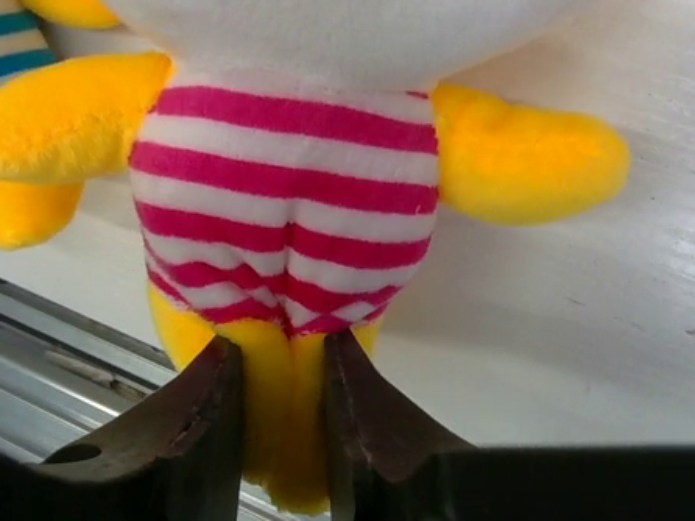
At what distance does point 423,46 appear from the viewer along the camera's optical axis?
105 millimetres

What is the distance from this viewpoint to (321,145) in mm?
111

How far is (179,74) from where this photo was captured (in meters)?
0.11

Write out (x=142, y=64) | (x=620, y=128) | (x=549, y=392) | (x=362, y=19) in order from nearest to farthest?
(x=362, y=19) < (x=142, y=64) < (x=620, y=128) < (x=549, y=392)

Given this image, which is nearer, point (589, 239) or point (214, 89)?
point (214, 89)

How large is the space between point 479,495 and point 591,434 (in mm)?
174

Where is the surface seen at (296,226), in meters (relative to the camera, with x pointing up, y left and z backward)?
(0.006, 0.010, -0.116)

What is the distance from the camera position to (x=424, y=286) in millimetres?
188

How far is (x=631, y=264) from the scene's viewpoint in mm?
168

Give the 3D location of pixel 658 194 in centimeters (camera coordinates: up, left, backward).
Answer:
(1.7, -7.8, -15.9)

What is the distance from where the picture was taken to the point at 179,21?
102mm

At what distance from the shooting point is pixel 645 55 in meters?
0.15

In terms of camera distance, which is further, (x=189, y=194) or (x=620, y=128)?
(x=620, y=128)

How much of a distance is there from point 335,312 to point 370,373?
0.067 ft

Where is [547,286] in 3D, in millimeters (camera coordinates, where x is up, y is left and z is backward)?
(-7, -56, -177)

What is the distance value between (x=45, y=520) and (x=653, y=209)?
0.16 meters

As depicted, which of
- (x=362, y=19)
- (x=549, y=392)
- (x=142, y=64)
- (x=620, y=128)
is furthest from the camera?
(x=549, y=392)

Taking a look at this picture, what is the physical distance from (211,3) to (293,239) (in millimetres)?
44

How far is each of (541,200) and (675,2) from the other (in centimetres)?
6.2

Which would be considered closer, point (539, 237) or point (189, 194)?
point (189, 194)

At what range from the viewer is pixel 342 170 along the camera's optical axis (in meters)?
0.11

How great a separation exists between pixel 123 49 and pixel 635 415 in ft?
0.62

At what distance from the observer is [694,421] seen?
0.18 m
